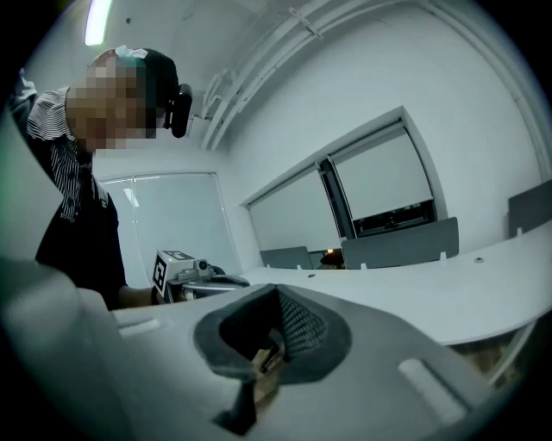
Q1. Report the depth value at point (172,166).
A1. 58.3 in

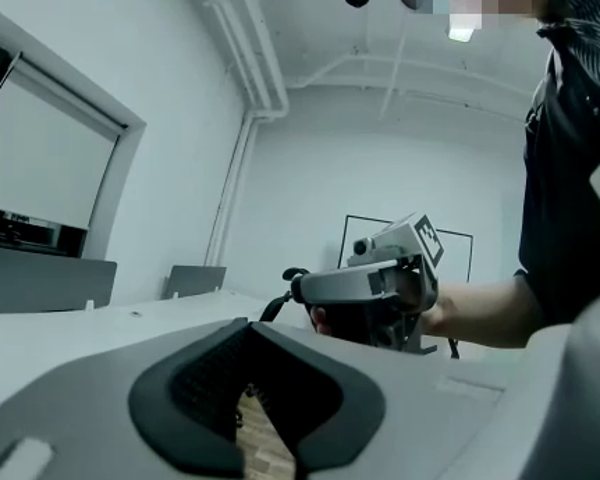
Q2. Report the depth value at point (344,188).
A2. 86.7 in

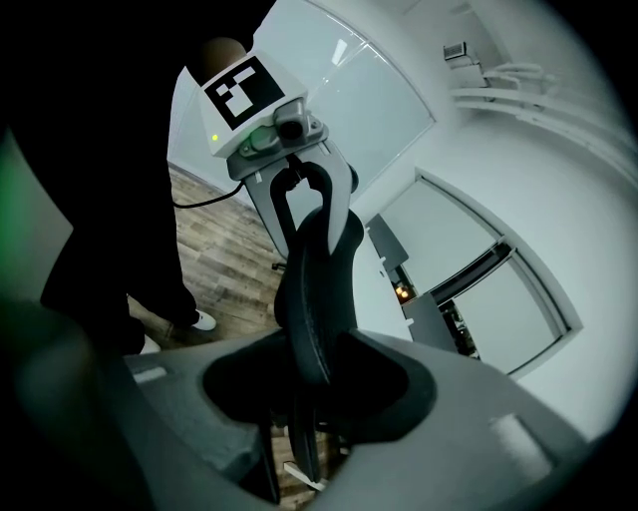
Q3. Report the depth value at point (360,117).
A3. 49.4 in

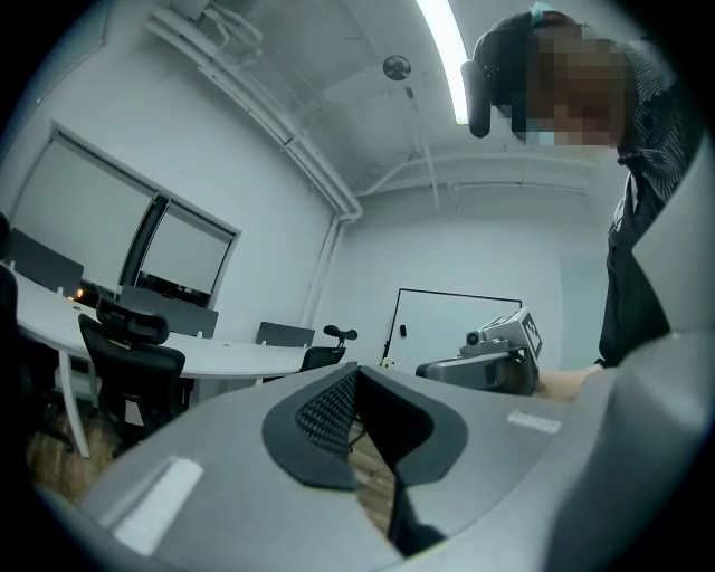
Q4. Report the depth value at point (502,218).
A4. 67.4 in

